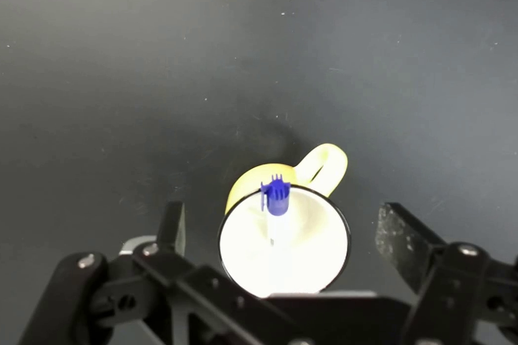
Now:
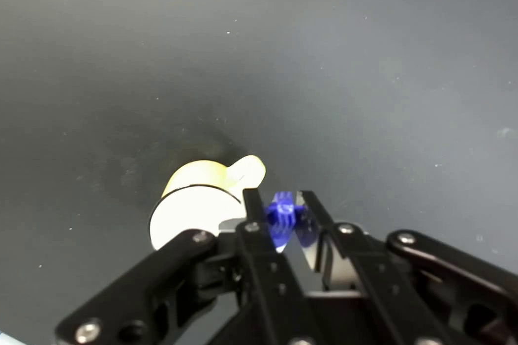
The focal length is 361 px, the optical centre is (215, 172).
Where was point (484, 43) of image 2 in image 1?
out of view
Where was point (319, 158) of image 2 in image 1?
[404, 151]
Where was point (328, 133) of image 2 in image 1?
[412, 120]
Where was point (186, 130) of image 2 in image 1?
[240, 133]
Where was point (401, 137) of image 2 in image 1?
[506, 116]
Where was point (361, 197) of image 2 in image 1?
[461, 196]
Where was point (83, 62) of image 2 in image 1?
[120, 66]
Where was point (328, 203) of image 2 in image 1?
[419, 206]
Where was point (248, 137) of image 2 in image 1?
[314, 133]
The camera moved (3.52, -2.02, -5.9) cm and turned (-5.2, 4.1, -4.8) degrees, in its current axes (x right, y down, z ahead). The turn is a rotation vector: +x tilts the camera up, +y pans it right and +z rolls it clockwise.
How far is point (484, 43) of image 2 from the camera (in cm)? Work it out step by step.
Match in image 1: out of view, so can't triangulate
Estimated depth ≈ 35.0 cm
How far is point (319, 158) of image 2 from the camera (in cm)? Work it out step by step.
Match in image 1: (404, 151)
Lens distortion: small
Corrected for the turn = (404, 151) rotated by (5.2, -4.1, 4.8) degrees = (376, 134)
Shift in x = 376 - 319 = 57 px
Pixels from centre = 376 - 215 = 161 px
Depth = (focal length * move right - pixels from centre * move ahead) / shift = (361 * 3.52 - 161 * (-5.9)) / 57 = (1270.72 - (-949.9)) / 57 = 2220.62 / 57 = 39.0 cm
